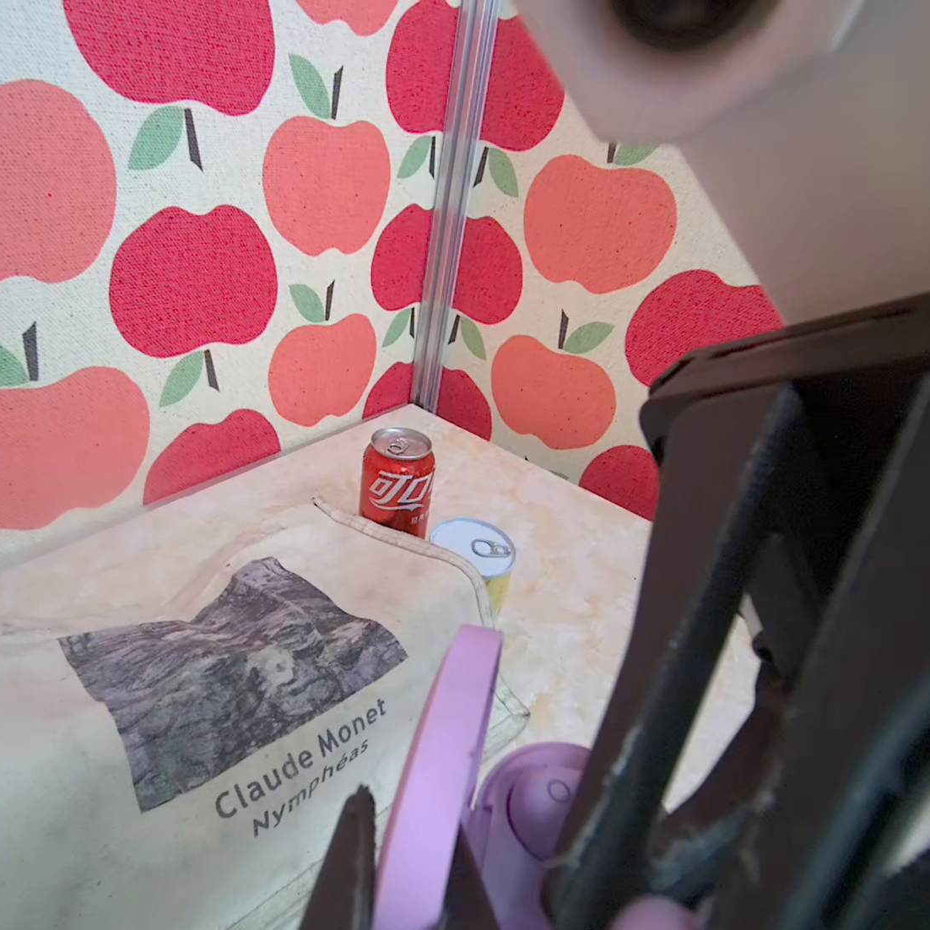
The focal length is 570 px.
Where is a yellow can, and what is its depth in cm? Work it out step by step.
Location: (489, 543)
Opposite edges: (452, 519), (509, 585)
Size in pixels = sqrt((509 - 452)^2 + (585 - 519)^2) = 87 px
Actual size ≈ 7.5 cm
Distance = focal length * actual size / size in pixels = 570 * 7.5 / 87 = 49.1 cm
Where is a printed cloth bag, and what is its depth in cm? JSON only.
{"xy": [101, 775], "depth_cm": 25.9}
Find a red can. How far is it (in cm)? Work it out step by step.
Location: (400, 466)
Opposite edges: (391, 527), (402, 428)
Size in pixels = sqrt((402 - 391)^2 + (527 - 428)^2) = 100 px
Actual size ≈ 8.4 cm
Distance = focal length * actual size / size in pixels = 570 * 8.4 / 100 = 47.9 cm
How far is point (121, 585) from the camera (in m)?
0.483
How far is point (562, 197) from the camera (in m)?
0.692
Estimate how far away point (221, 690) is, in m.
0.313
